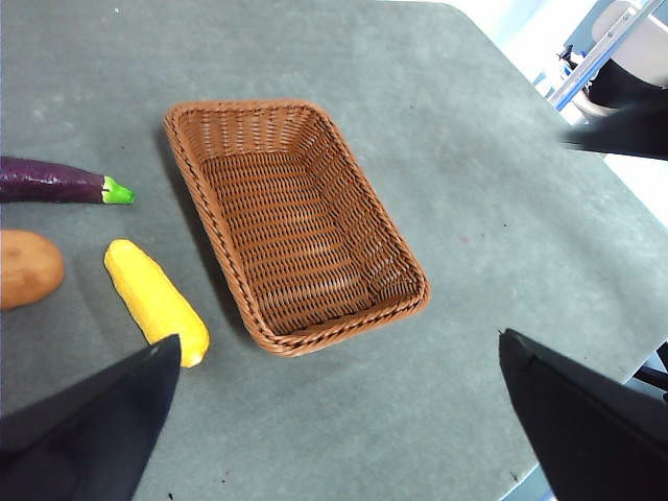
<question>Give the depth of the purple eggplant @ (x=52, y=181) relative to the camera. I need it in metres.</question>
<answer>0.43 m</answer>
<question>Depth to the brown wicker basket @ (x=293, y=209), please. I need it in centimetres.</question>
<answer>55 cm</answer>
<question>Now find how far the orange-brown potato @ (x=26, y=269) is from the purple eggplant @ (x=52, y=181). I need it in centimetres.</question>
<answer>11 cm</answer>
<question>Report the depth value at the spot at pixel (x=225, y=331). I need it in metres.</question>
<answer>0.44 m</answer>
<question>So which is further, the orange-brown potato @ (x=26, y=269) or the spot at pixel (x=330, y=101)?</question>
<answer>the spot at pixel (x=330, y=101)</answer>
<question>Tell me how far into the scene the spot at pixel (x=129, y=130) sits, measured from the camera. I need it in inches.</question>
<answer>21 in</answer>
